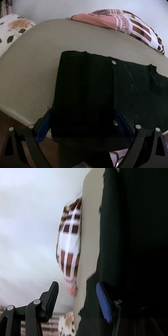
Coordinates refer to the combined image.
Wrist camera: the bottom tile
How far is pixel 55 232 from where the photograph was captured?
2.016 feet

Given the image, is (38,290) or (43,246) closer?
(43,246)

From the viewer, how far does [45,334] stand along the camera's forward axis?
0.848 meters

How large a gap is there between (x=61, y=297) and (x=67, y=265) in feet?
2.234

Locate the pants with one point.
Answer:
(145, 247)

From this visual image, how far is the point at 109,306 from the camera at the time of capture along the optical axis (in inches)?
2.49

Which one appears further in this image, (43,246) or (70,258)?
(43,246)

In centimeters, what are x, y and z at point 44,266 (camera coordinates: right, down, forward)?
(-33.7, 12.0, 73.8)

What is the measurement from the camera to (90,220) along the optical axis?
30.6 centimetres

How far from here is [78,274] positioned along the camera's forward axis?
20.69 inches

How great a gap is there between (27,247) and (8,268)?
0.336m

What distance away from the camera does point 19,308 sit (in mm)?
56

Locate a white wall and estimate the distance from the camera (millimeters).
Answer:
[8,224], 505 millimeters

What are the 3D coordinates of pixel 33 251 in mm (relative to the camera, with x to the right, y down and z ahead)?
(-393, -9, 654)

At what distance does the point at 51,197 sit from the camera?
491 millimetres

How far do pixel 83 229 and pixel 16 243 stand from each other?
1.774 ft

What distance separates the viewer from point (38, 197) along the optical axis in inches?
18.54

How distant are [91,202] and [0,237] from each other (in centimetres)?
73.5
